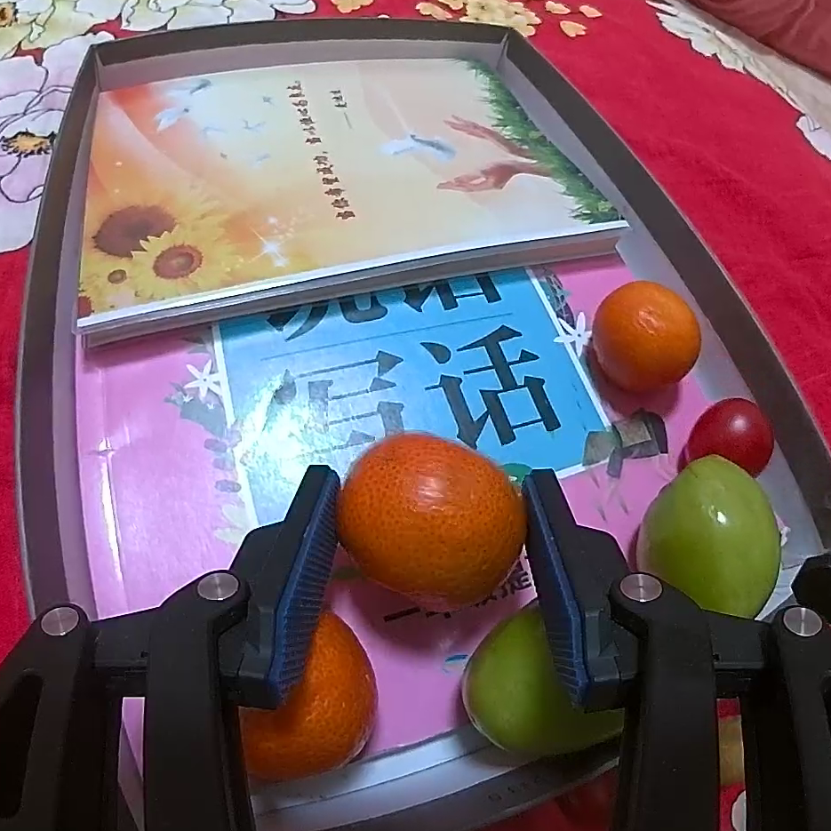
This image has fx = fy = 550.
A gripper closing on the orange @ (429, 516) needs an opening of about 4 centimetres.
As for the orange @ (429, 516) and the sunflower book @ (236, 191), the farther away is the sunflower book.
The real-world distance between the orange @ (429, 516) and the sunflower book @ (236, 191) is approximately 14 centimetres.
